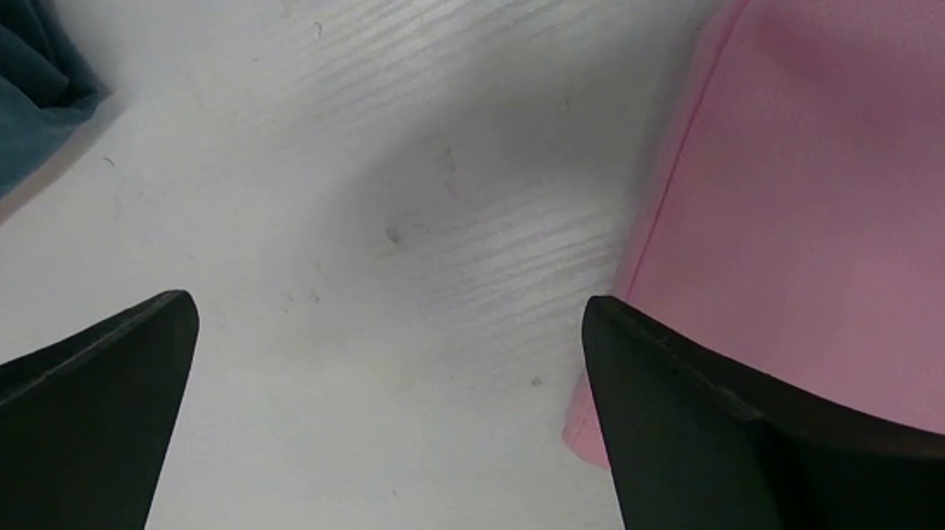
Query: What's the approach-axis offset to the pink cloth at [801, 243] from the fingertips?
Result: 23 millimeters
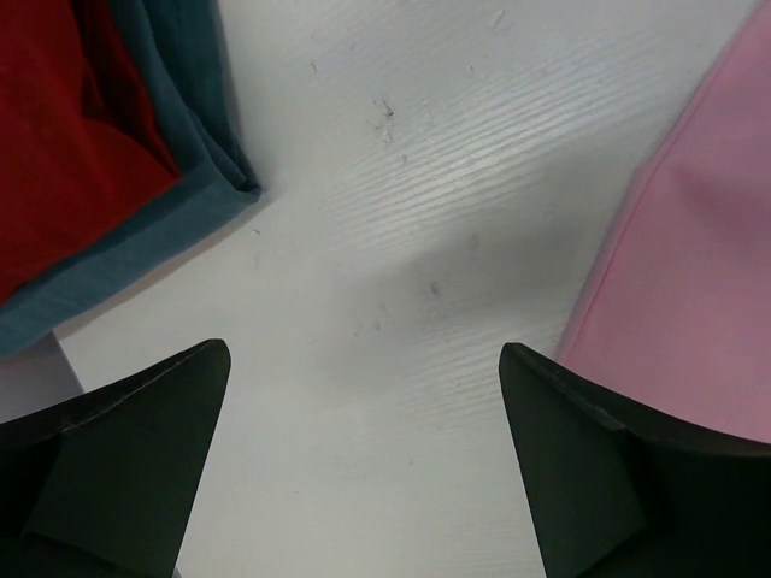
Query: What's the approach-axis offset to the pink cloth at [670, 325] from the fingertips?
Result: 37 millimeters
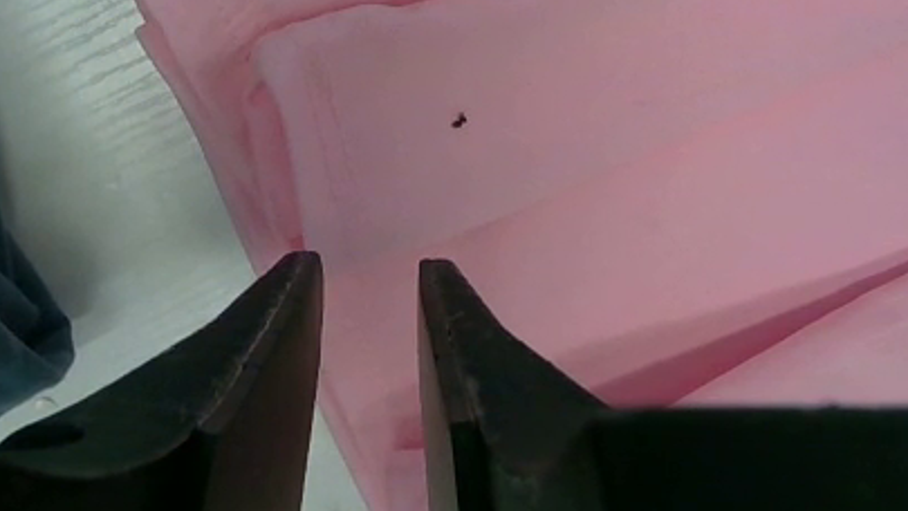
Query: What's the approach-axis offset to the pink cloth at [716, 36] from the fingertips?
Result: 78 millimeters
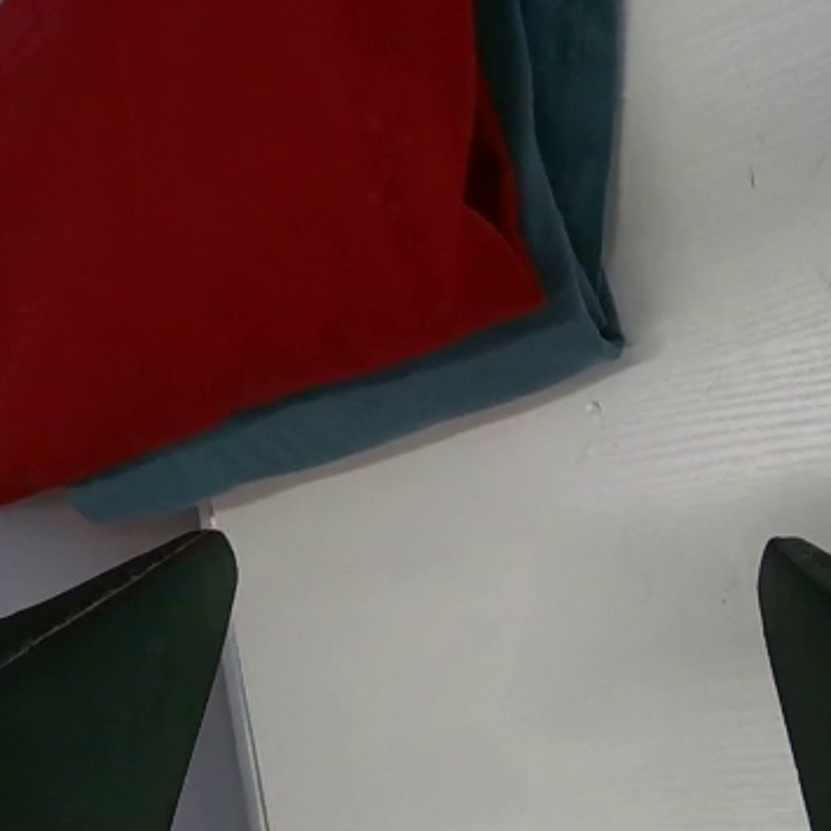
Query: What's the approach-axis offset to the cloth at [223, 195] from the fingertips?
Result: 150 millimeters
